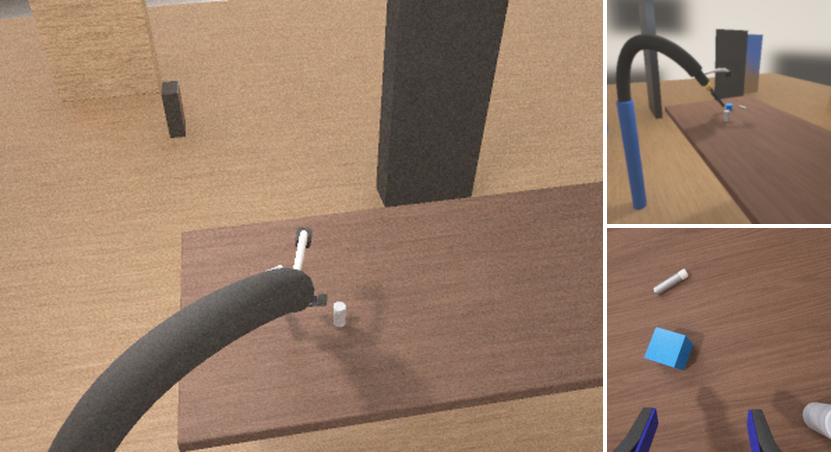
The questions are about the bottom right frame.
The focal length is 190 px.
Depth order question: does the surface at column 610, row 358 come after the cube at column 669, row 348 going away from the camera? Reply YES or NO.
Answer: YES
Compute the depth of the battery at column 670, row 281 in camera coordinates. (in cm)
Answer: roughly 22.3 cm
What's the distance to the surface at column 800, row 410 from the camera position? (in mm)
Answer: roughly 182 mm
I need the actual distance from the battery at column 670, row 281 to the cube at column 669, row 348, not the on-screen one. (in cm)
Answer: roughly 9.0 cm
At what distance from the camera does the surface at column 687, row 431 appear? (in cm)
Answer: roughly 18.7 cm
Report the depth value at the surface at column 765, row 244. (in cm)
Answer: roughly 23.3 cm
